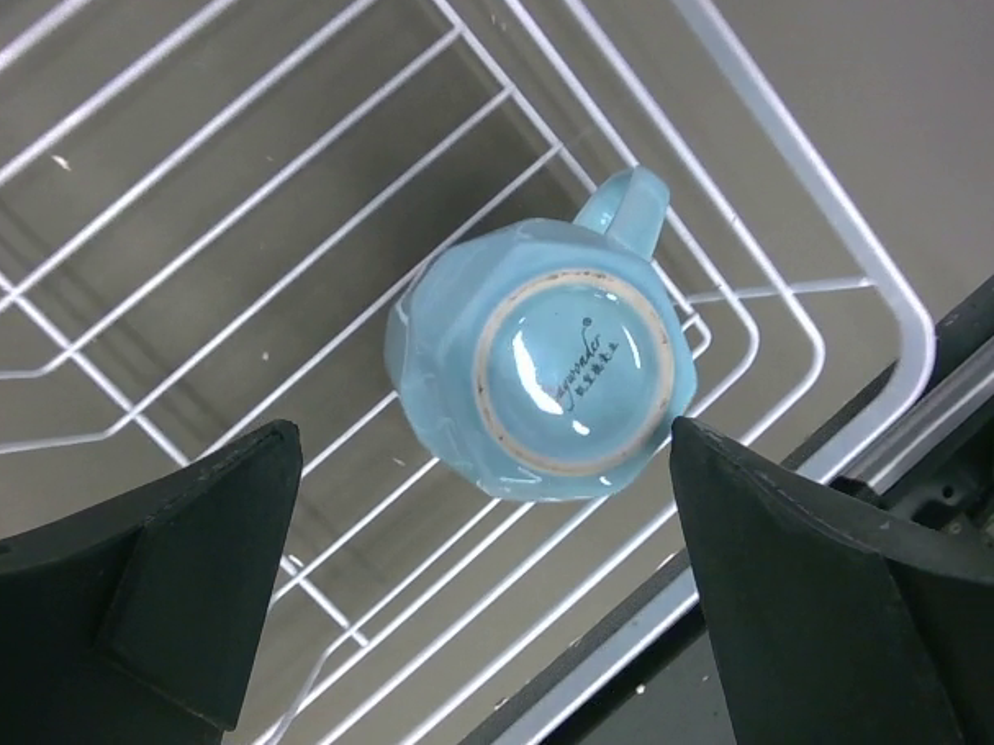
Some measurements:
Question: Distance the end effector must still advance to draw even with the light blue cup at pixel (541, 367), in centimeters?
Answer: 0.8 cm.

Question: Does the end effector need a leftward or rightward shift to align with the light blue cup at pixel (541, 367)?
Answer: Right.

